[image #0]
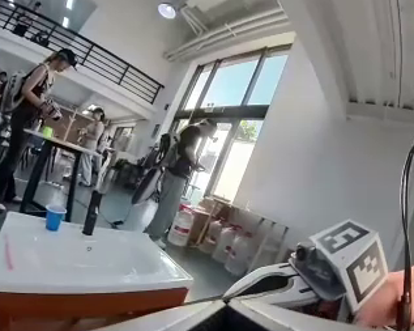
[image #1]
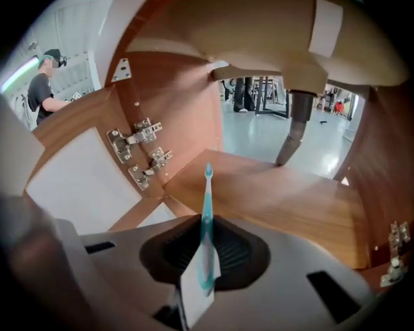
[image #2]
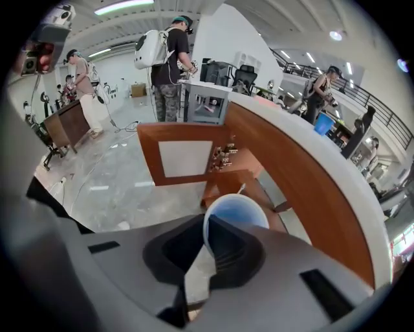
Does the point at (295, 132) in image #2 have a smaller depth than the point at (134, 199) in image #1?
Yes
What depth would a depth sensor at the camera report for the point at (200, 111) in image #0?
5.2 m
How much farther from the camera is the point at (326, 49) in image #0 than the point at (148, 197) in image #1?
1.4 m
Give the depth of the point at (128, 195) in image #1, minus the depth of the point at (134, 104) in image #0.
-6.0 m
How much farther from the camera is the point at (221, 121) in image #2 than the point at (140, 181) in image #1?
0.9 m
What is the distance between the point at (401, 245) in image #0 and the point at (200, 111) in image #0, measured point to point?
4.9 m
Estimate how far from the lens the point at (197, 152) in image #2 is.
0.3 m
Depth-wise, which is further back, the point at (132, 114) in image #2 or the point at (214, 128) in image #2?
The point at (132, 114) in image #2
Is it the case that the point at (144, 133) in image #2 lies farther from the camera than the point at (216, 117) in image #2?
No
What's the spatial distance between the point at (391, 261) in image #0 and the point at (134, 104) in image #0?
7.0 m
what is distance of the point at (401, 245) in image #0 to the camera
1.4 m
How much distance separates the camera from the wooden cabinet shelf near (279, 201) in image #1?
0.2 m
